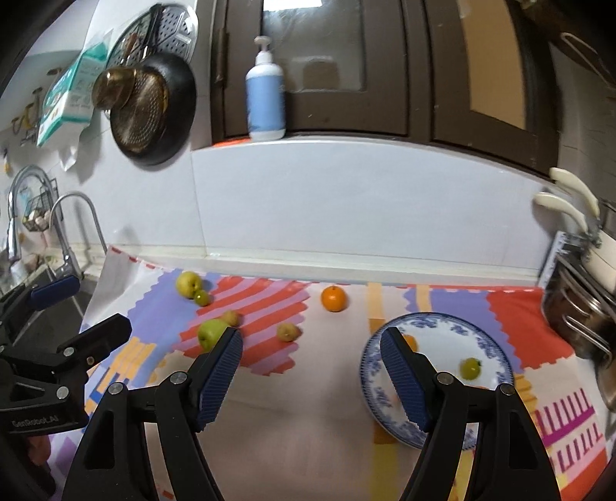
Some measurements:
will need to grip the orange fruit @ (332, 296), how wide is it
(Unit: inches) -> 1.5
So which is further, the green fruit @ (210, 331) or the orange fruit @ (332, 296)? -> orange fruit
